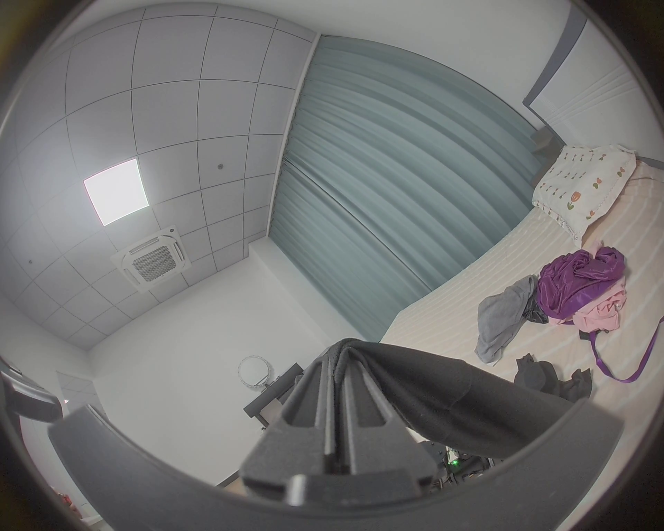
distance camera to the surface at 248,308: 294 centimeters
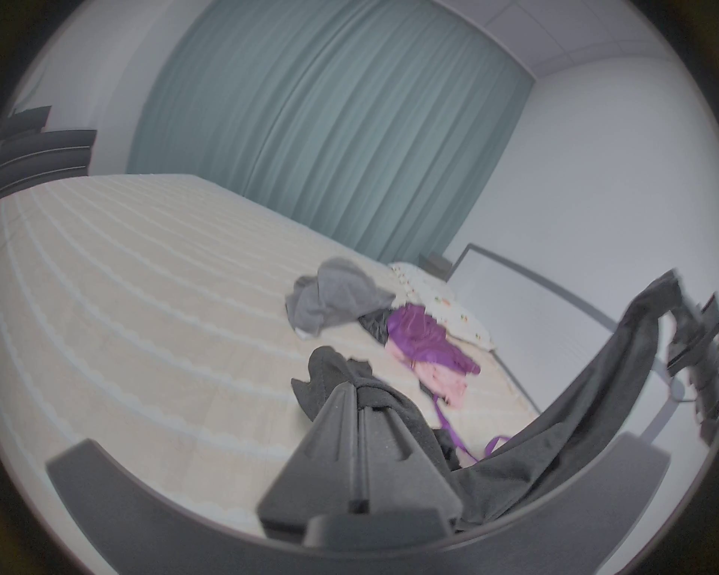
distance camera to the surface at 372,237: 155 centimeters
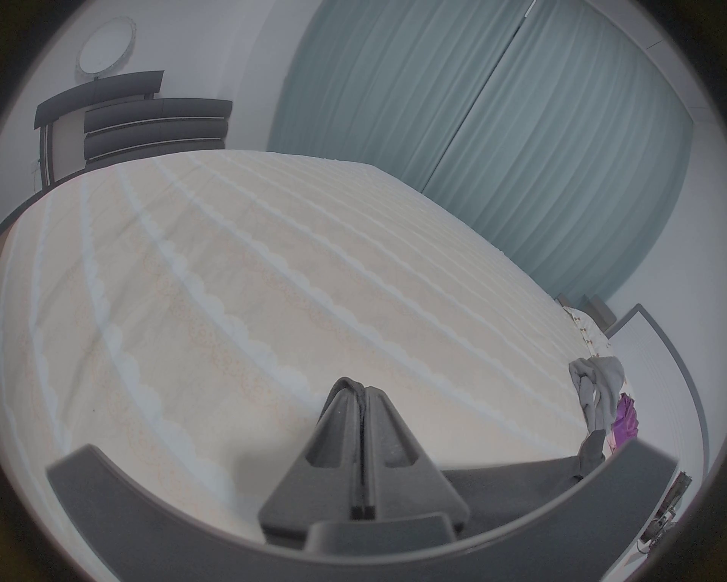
distance camera to the surface at 437,137: 104 centimeters
